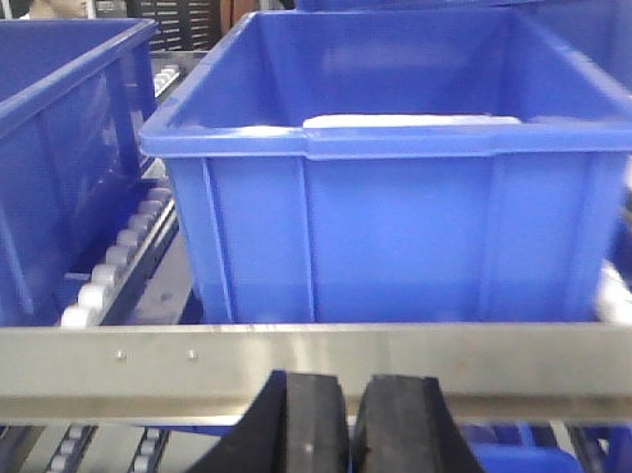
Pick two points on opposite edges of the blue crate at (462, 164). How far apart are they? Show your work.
Real size ≈ 32.1 cm
Edges: (169, 166), (625, 164)
Apparent size = √((625 - 169)² + (166 - 164)²) = 456 px
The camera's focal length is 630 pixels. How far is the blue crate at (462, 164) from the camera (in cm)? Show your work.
Distance from the camera = focal length · real size / apparent size = 630 · 32.1 / 456 = 44.3 cm
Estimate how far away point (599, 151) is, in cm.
43.1
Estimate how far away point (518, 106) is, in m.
0.764
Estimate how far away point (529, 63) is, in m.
0.729
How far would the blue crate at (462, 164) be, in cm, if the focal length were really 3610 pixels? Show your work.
Distance from the camera = focal length · real size / apparent size = 3610 · 32.1 / 456 = 254.1 cm
